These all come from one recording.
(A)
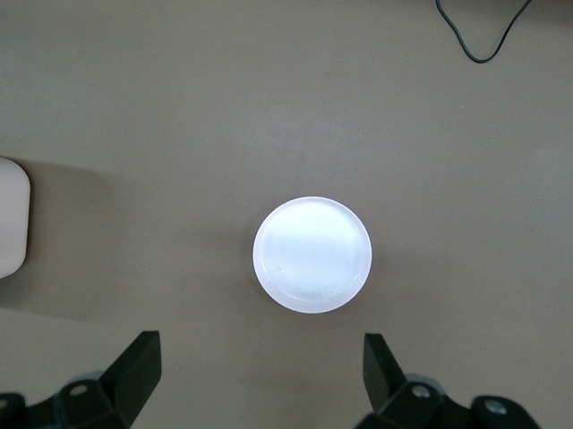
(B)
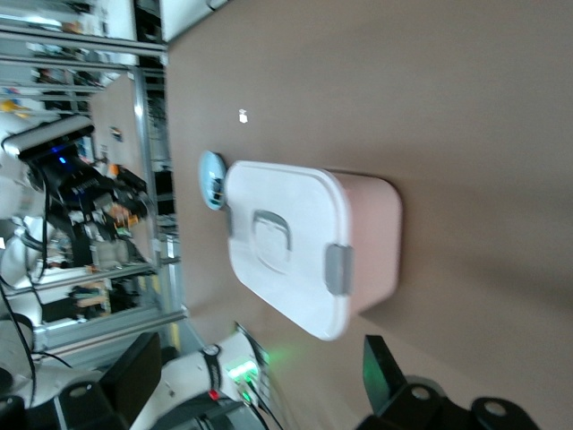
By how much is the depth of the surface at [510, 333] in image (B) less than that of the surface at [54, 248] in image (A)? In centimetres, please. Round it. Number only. 17
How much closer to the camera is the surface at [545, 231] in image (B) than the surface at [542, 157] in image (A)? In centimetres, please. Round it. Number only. 17
